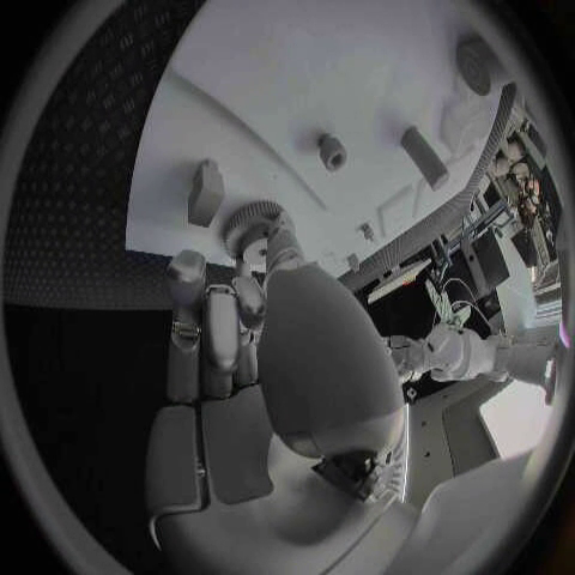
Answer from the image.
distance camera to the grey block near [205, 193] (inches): 2.6
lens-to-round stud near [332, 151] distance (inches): 2.6
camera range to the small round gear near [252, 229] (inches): 4.9
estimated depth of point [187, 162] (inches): 2.7
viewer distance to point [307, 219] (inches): 6.0
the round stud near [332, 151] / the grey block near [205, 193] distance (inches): 2.5
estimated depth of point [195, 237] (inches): 4.7
